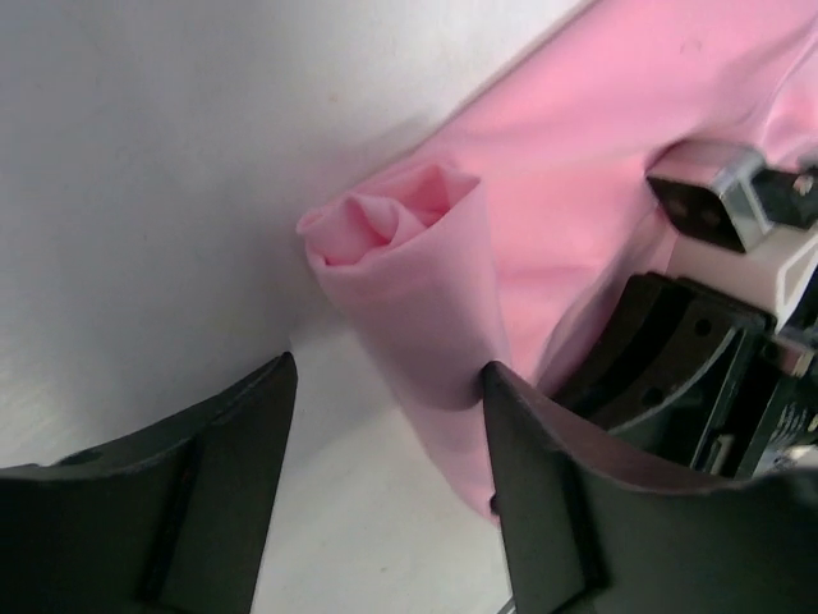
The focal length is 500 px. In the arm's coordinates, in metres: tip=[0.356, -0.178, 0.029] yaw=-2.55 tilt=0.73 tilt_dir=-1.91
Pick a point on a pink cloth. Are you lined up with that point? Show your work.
Pink cloth: at (490, 248)
Going straight down, the gripper lands at: (382, 365)
Offset right in the image ≈ 0.030 m
Offset up in the image ≈ 0.035 m
Image right, in the arm's axes = (cos(yaw), sin(yaw)) = (cos(-2.55), sin(-2.55)) = (-0.830, -0.558)
Image up, in the arm's axes = (-sin(yaw), cos(yaw)) = (0.558, -0.830)
Move = offset right × image right + offset up × image up = 0.030 × (-0.830, -0.558) + 0.035 × (0.558, -0.830) = (-0.005, -0.046) m
Target = tip + move = (0.356, -0.178) + (-0.005, -0.046) = (0.351, -0.224) m
Distance to move = √((-0.005)² + (-0.046)²) = 0.046 m
Lined up (within 0.02 m)? 0.046 ≥ 0.02, so no
